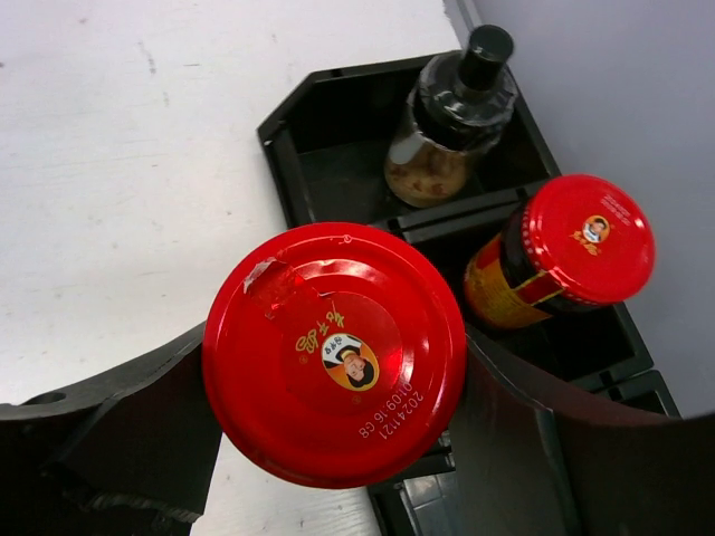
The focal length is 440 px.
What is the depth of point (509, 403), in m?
0.08
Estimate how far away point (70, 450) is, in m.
0.06
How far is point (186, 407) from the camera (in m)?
0.10
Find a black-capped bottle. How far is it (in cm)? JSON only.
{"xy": [463, 97], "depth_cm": 24.8}
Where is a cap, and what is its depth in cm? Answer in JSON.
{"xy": [336, 341], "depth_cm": 10.5}
